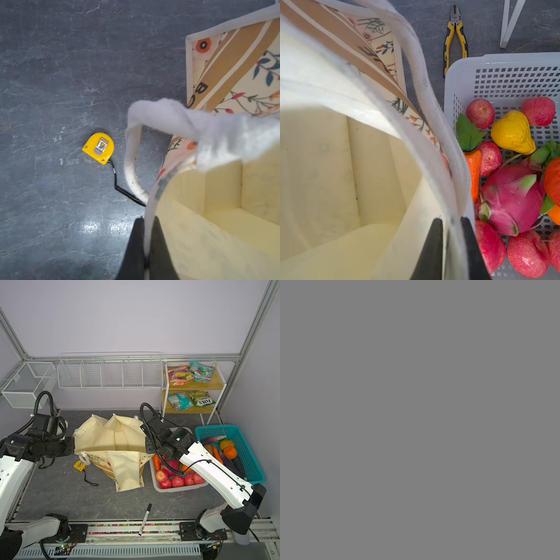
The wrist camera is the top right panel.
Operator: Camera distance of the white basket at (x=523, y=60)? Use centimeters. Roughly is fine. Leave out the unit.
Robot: 25
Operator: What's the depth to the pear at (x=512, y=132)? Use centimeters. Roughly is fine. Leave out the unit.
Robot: 28
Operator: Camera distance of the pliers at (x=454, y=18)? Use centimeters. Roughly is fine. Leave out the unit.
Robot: 39
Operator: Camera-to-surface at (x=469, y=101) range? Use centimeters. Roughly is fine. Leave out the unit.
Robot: 35
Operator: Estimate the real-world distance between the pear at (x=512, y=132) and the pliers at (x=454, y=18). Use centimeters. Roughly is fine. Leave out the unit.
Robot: 28
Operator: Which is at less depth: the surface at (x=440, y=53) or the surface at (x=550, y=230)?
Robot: surface at (x=550, y=230)
